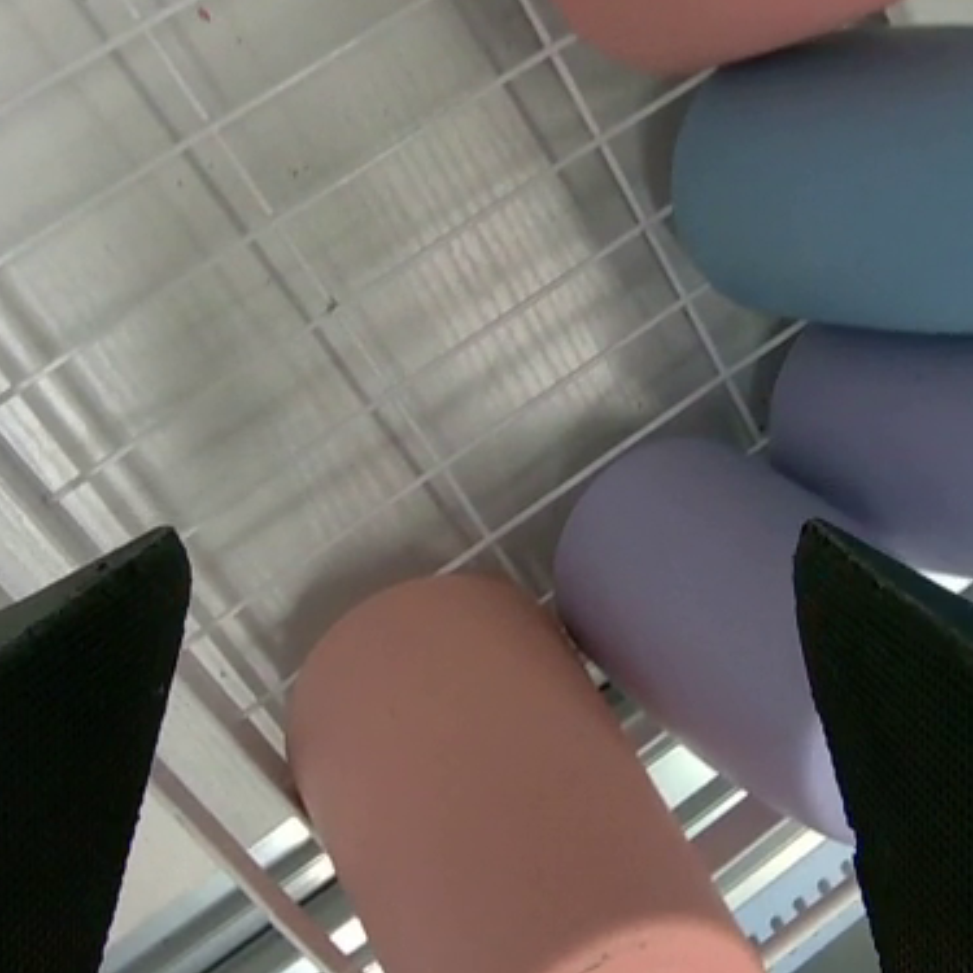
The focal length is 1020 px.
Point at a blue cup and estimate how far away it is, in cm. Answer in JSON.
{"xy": [932, 180], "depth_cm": 19.7}
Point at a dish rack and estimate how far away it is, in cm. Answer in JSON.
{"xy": [188, 172], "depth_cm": 27.0}
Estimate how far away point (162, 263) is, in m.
0.272
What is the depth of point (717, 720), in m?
0.224
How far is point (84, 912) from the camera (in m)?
0.112
